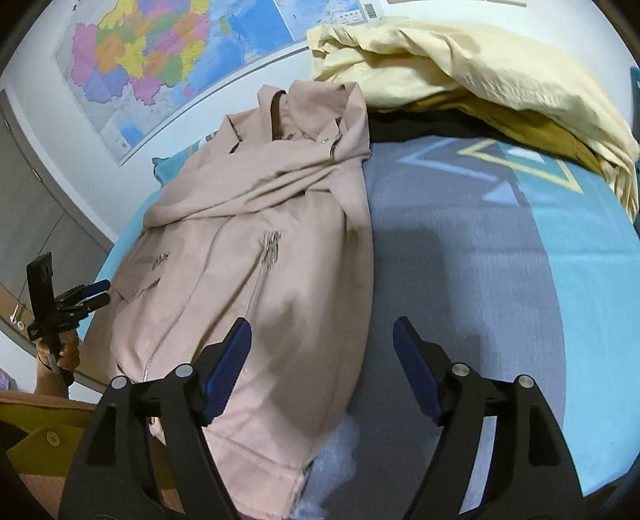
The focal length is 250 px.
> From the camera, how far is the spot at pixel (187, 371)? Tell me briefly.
About 0.069 m from the camera.
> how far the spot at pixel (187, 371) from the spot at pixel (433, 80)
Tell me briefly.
Roughly 0.290 m in a straight line.
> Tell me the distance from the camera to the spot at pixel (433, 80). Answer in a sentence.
The depth is 0.178 m.
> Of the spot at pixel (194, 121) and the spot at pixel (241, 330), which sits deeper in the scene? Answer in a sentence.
I think the spot at pixel (194, 121).
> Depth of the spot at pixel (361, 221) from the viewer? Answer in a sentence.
It's 0.180 m away.
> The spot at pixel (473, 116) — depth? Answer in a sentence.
It's roughly 0.192 m from the lens.
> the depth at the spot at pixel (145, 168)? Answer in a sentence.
Its depth is about 0.667 m.
